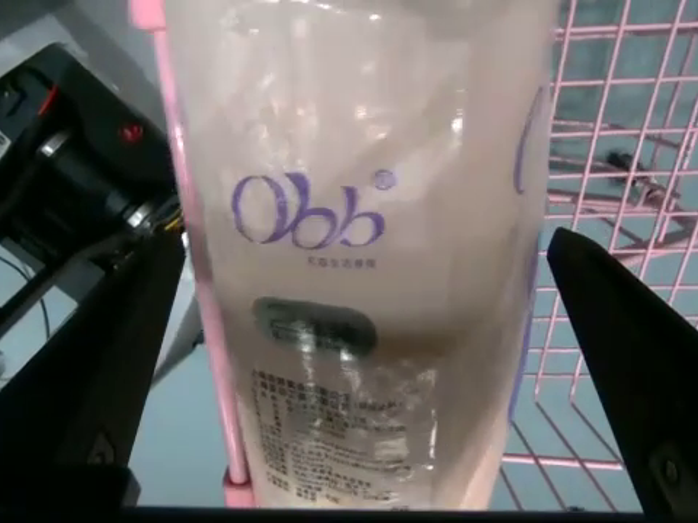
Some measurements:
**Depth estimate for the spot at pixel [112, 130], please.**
~59.9 cm.

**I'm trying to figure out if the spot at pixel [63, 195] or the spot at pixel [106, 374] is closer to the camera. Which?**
The spot at pixel [106, 374].

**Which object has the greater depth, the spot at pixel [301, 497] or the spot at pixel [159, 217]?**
The spot at pixel [159, 217].

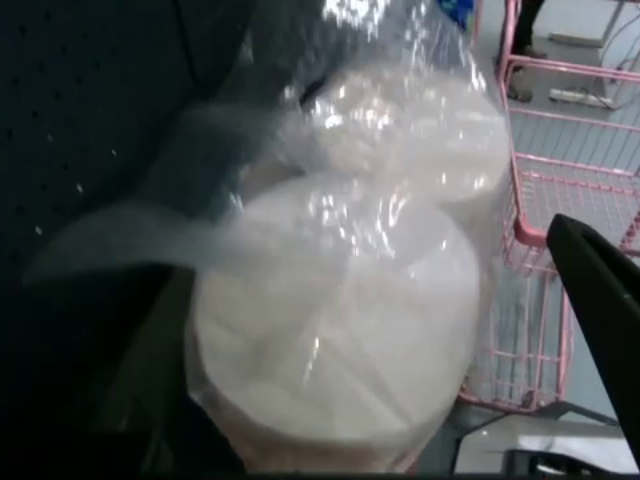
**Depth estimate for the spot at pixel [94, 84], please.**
~38.1 cm.

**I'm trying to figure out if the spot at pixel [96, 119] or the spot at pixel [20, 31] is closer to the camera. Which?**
The spot at pixel [20, 31].

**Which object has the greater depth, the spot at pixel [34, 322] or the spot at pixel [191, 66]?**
The spot at pixel [191, 66].

